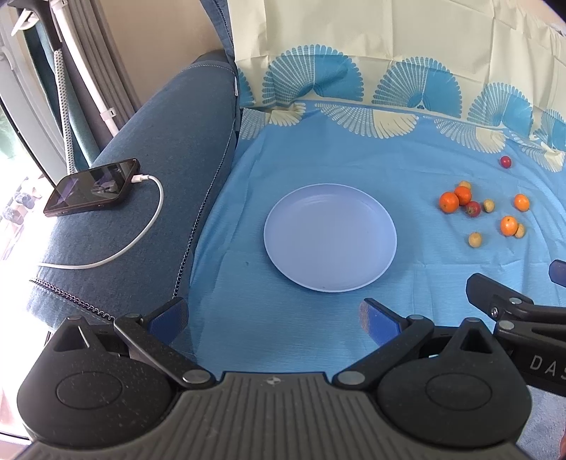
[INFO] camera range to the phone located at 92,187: 269 mm
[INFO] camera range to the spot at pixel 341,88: 563 mm
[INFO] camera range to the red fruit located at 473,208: 368 mm
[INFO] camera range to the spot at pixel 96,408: 40 mm
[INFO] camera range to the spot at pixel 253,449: 38 mm
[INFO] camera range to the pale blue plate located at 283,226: 397 mm
